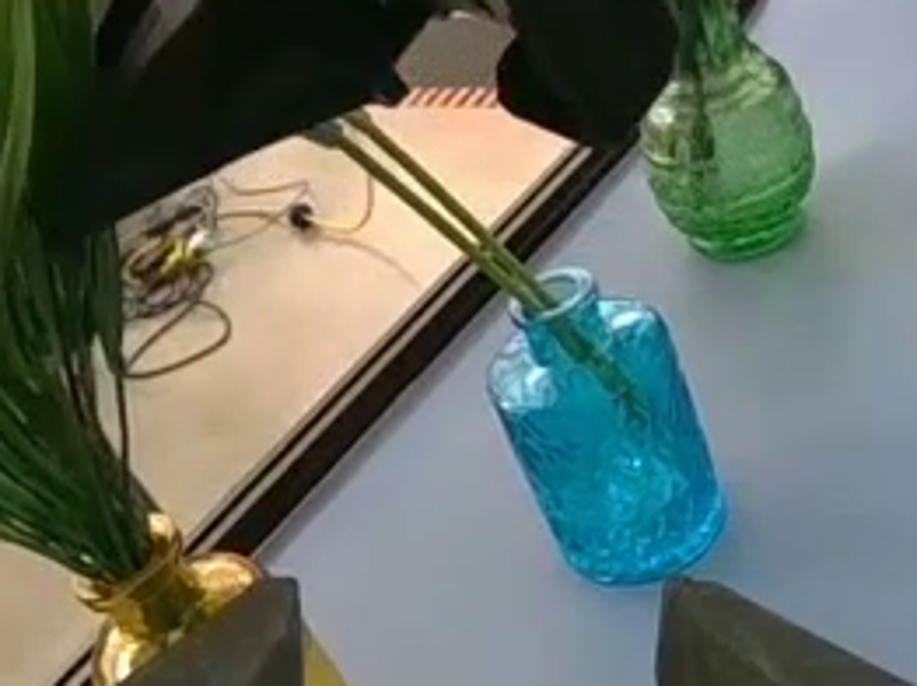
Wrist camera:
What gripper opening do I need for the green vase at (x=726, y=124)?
0.067 metres
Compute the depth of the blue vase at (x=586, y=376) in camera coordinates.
0.368 metres
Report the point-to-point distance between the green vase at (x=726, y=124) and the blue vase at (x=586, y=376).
0.187 metres
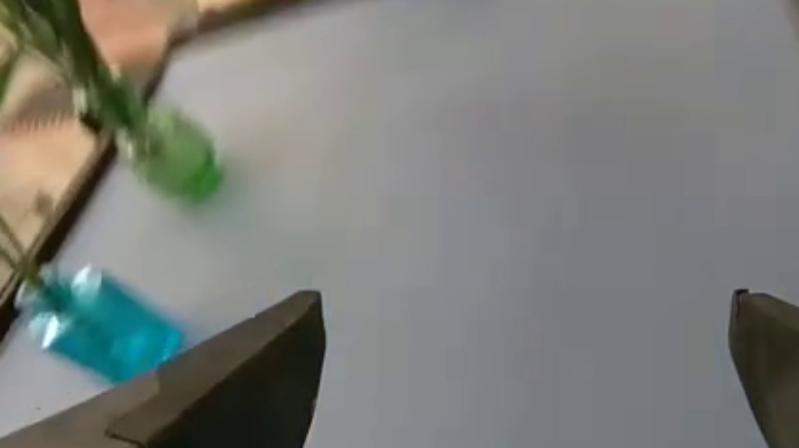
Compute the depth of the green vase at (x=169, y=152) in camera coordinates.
0.562 metres
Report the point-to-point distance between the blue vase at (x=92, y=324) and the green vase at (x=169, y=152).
0.194 metres
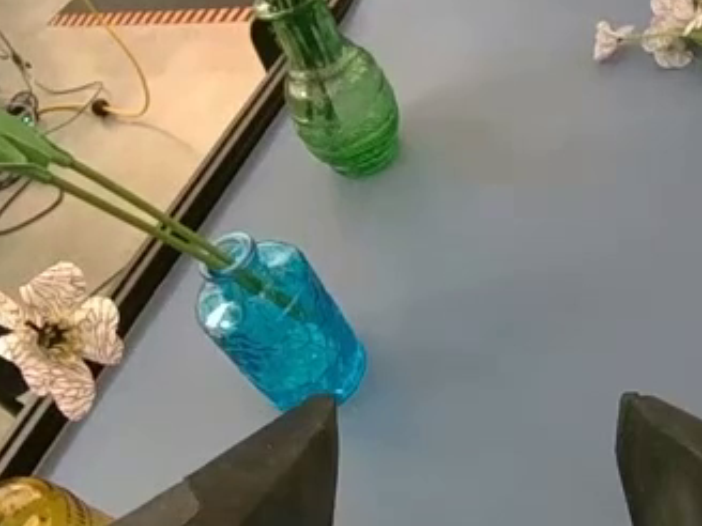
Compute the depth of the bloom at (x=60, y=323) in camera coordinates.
0.247 metres
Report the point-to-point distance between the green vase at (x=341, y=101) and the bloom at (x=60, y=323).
0.268 metres
